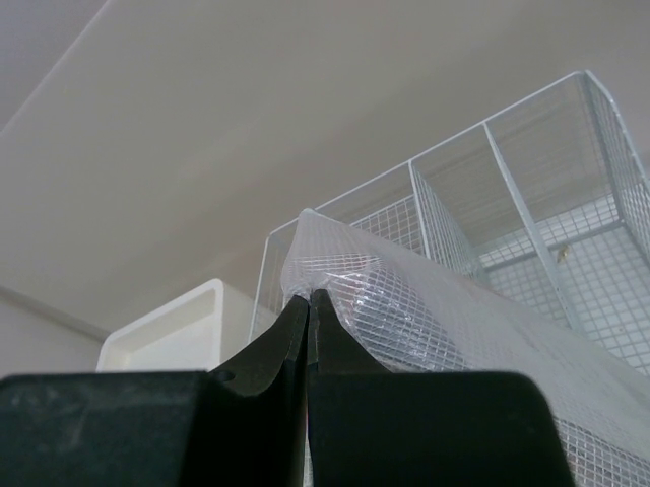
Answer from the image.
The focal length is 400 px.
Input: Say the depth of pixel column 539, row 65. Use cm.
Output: It's 42.4 centimetres away.
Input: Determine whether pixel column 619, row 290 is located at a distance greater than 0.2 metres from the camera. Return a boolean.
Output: true
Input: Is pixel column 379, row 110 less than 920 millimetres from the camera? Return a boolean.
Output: true
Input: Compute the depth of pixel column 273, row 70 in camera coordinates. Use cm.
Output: I'd estimate 43.1 centimetres.
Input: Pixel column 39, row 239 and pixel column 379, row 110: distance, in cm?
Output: That's roughly 58.3 centimetres.
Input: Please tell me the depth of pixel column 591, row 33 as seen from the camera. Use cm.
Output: About 39.7 centimetres.
